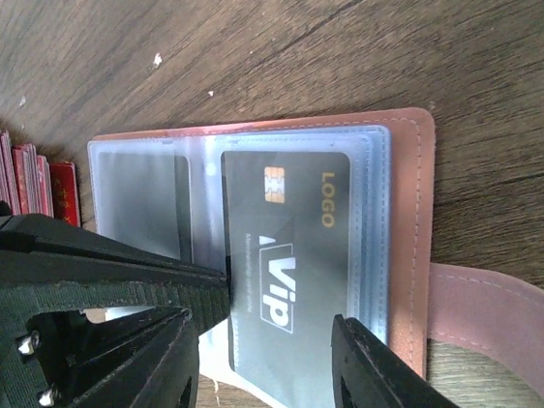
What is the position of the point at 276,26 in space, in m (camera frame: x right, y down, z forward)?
(0.001, -0.058, 0.123)

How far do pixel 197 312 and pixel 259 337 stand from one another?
0.078 feet

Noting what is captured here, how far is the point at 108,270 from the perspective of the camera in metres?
0.117

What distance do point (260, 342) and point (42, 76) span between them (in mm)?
204

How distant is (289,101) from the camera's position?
0.124 metres

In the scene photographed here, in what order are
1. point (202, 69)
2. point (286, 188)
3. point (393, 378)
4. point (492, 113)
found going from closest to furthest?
point (393, 378) → point (492, 113) → point (286, 188) → point (202, 69)

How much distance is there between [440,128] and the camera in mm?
99

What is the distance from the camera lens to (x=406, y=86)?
0.335 ft

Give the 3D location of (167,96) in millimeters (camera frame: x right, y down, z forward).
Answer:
(-44, -46, 157)

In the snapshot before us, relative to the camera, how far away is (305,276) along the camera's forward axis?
0.117 meters

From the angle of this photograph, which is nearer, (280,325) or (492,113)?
(492,113)

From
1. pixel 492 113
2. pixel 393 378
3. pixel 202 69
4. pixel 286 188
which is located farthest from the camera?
pixel 202 69

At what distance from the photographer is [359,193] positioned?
4.06 inches

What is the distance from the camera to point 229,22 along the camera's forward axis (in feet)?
0.438

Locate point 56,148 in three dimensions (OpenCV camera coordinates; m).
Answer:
(-0.129, -0.033, 0.221)

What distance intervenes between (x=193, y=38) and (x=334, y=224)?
0.093 m

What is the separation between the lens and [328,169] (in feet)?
0.352

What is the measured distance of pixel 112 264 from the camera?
120mm

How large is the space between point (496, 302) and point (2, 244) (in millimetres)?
146

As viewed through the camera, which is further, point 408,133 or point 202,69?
point 202,69

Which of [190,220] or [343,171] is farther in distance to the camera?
[190,220]

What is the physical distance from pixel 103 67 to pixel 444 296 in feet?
0.585

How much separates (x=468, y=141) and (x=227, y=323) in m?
0.102
